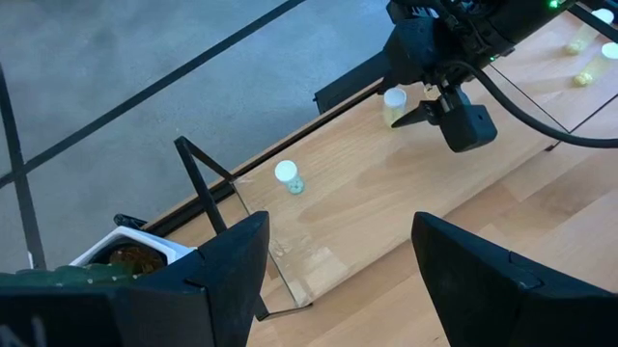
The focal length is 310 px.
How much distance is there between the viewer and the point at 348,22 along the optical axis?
167.3cm

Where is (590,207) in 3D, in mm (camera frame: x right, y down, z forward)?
(361, 41, 400)

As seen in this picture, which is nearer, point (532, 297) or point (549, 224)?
point (532, 297)

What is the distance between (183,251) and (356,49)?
1470 millimetres

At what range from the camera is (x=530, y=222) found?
1.331 ft

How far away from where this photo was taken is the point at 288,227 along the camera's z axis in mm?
413

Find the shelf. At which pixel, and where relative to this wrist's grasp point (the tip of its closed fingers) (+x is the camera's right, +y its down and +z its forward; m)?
(319,226), offset (-0.001, 0.047, 0.297)

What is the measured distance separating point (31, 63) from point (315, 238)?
2.56m

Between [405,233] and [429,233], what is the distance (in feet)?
1.01

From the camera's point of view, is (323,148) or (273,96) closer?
(323,148)

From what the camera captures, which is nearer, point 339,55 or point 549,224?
point 549,224

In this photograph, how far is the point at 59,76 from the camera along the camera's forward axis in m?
1.91

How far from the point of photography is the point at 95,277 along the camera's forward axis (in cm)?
27.7

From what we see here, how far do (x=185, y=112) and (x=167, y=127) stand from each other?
0.12 meters

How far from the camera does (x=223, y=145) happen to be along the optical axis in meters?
1.52

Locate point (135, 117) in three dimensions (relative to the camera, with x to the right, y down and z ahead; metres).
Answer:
(-0.957, -0.322, 1.685)

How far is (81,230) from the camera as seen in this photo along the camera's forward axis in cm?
148.2

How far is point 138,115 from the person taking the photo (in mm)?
1687
